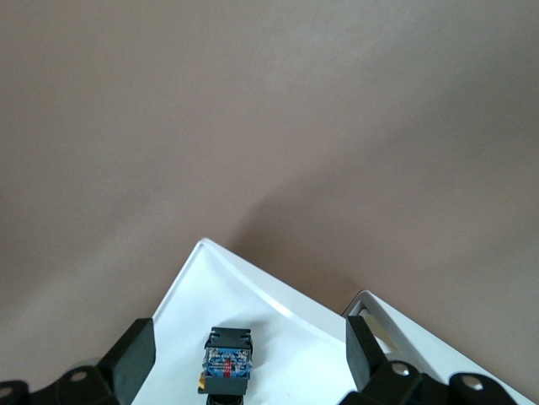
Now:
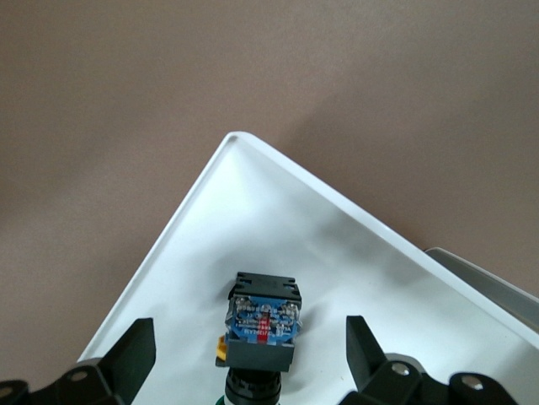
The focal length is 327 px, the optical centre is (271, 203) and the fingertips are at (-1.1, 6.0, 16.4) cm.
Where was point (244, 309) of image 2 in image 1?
[214, 356]
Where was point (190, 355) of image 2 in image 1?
[183, 385]
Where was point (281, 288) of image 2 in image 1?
[239, 339]
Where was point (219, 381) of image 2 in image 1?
[201, 403]
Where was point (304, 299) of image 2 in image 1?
[255, 345]
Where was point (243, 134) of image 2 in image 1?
[208, 241]
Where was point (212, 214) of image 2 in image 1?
[192, 291]
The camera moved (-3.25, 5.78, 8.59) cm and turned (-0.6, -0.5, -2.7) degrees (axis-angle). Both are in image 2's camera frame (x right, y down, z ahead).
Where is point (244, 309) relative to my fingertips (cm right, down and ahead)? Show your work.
Same point in image 1: (214, 356)
Lens distortion: small
Without the rotation = (214, 356) rotated by (0.6, 0.5, 2.7) degrees = (210, 349)
Parallax in y = 349 - 309 = 40 px
Pixels from centre = 349 - 203 = 146 px
Depth = (focal length · move down - pixels from centre · move ahead) / parallax = (327 · 5.78 - 146 · 8.59) / 40 = (1890.06 - 1254.14) / 40 = 635.92 / 40 = 15.9 cm
Right of the camera = (x - centre x) · depth / focal length = (244 - 271) · 15.9 / 327 = -1.3 cm
Down from the camera = (y - centre y) · depth / focal length = (309 - 203) · 15.9 / 327 = 5.2 cm
Offset = (right, down, depth) - fingertips = (-1.3, 5.2, 15.9) - (-1.1, 6.0, 16.4) = (-0.2, -0.8, -0.5) cm
Between the fingers? yes
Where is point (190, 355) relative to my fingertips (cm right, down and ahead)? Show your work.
Same point in image 1: (183, 385)
Lens distortion: small
Without the rotation = (183, 385) rotated by (0.6, 0.5, 2.7) degrees = (178, 376)
Parallax in y = 376 - 355 = 21 px
Pixels from centre = 376 - 203 = 173 px
Depth = (focal length · move down - pixels from centre · move ahead) / parallax = (327 · 5.78 - 173 · 8.59) / 21 = (1890.06 - 1486.07) / 21 = 403.99 / 21 = 19.2 cm
Right of the camera = (x - centre x) · depth / focal length = (190 - 271) · 19.2 / 327 = -4.8 cm
Down from the camera = (y - centre y) · depth / focal length = (355 - 203) · 19.2 / 327 = 8.9 cm
Offset = (right, down, depth) - fingertips = (-4.8, 8.9, 19.2) - (-1.1, 6.0, 16.4) = (-3.7, 2.9, 2.8) cm
Between the fingers? no
